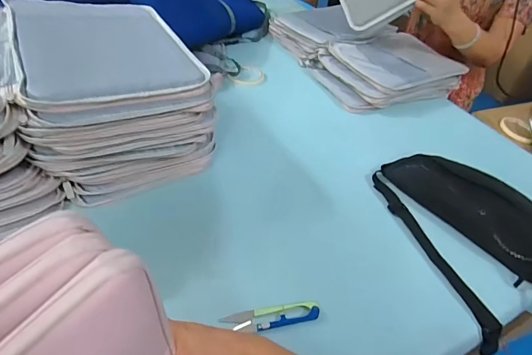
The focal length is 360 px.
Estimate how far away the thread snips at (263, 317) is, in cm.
43.4
